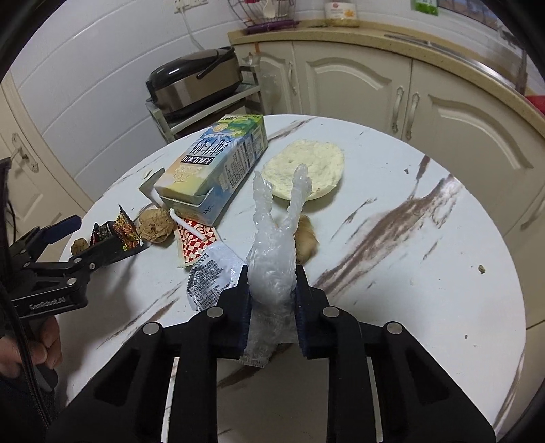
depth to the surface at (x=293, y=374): 97 mm
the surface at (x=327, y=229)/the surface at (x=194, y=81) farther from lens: The surface at (x=194, y=81)
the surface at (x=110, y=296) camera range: 146 mm
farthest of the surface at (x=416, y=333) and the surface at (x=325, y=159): The surface at (x=325, y=159)
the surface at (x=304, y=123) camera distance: 242 mm
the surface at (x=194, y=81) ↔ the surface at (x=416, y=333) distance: 791 mm
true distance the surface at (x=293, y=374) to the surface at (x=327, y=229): 102 mm
